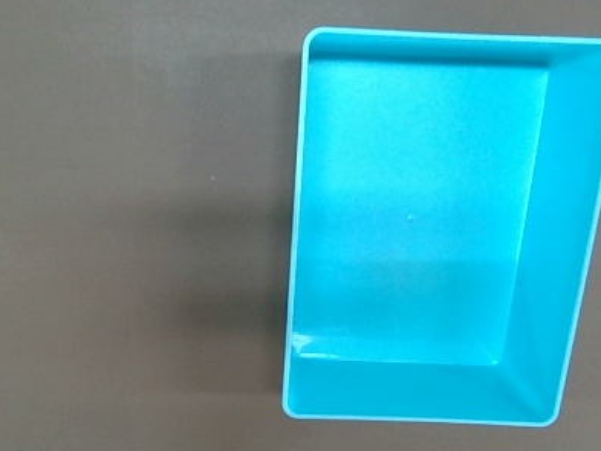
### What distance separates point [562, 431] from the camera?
Point [562, 431] sits about 0.64 m away.

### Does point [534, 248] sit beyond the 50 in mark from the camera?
no

